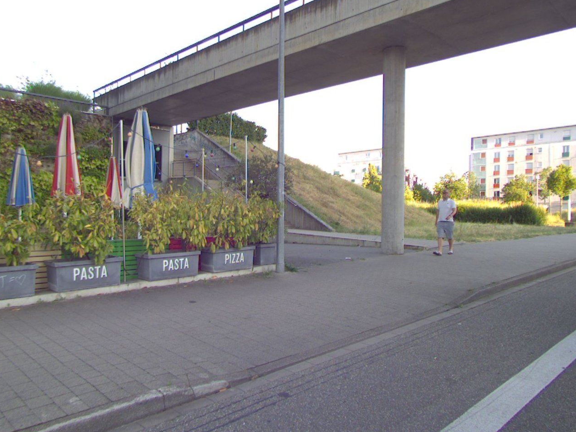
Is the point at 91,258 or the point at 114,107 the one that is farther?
the point at 114,107

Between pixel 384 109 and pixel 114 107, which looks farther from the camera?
pixel 114 107

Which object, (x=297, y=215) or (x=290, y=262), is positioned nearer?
(x=290, y=262)

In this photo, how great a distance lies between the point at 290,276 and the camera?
8545mm

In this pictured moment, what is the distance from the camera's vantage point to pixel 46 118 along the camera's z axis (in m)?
18.4

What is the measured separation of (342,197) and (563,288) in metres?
18.6

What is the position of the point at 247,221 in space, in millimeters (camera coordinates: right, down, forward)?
(-755, 88, 8229)

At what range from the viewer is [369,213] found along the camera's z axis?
82.9 ft

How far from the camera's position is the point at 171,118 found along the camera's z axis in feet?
71.7

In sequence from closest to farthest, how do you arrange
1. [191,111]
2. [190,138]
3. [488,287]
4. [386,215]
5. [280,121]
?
[488,287] → [280,121] → [386,215] → [191,111] → [190,138]

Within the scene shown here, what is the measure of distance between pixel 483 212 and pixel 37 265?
3499 centimetres

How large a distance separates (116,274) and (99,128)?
620 inches

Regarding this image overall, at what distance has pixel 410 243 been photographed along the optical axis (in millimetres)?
14339

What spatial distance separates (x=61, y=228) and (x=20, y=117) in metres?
14.5

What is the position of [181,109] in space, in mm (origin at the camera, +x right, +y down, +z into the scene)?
(-4859, -4647, 20061)

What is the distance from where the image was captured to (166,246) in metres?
7.84

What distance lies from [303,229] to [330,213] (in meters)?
2.73

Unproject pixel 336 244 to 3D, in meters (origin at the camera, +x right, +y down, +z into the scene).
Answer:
(1.58, 0.91, 15.40)

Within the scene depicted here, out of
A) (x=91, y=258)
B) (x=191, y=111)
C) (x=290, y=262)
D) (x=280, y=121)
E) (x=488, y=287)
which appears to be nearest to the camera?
(x=91, y=258)

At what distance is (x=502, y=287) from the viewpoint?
27.4 feet

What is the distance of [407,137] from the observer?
42.4 ft

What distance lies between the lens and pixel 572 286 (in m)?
8.78

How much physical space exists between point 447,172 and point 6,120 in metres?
67.8
